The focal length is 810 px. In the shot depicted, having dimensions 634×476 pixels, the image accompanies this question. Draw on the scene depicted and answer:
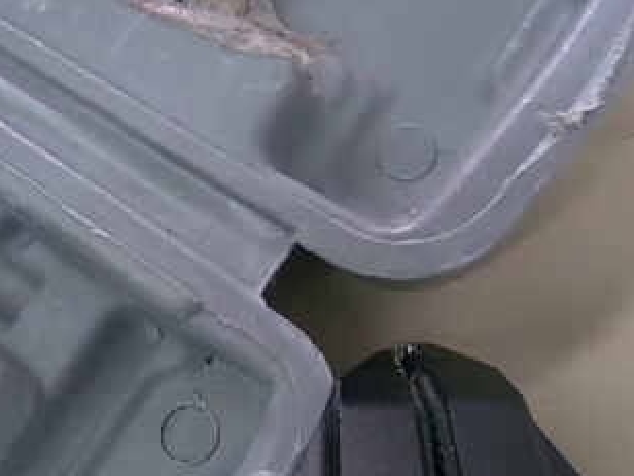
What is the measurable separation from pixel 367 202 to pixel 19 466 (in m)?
0.06

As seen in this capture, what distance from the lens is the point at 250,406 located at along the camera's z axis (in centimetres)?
9.5

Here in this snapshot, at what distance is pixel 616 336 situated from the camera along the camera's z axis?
0.10m

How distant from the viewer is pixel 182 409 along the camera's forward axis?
10.3 cm

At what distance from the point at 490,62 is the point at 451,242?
3.6cm

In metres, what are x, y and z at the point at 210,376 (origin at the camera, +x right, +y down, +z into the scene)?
(-0.013, 0.017, 0.099)

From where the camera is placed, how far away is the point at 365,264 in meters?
0.09

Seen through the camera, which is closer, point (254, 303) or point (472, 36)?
point (254, 303)

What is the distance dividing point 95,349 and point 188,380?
1.3 centimetres

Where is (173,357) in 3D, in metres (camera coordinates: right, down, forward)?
(-0.018, 0.015, 0.101)

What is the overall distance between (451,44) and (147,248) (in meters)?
0.05

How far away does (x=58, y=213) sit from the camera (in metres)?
0.10

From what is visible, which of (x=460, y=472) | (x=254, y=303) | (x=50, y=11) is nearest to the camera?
(x=460, y=472)

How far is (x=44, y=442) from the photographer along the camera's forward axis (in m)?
0.11

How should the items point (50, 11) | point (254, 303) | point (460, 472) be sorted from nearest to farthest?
1. point (460, 472)
2. point (254, 303)
3. point (50, 11)

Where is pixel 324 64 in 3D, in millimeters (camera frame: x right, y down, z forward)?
(1, -23, 109)

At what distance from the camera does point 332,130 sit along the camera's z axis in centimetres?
10.6

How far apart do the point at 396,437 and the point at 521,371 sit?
36mm

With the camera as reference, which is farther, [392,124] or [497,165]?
[392,124]

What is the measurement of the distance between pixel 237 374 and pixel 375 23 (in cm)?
5.2

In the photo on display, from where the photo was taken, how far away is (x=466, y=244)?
0.274 feet

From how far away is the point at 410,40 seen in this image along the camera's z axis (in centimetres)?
11.2

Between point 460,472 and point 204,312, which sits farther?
point 204,312
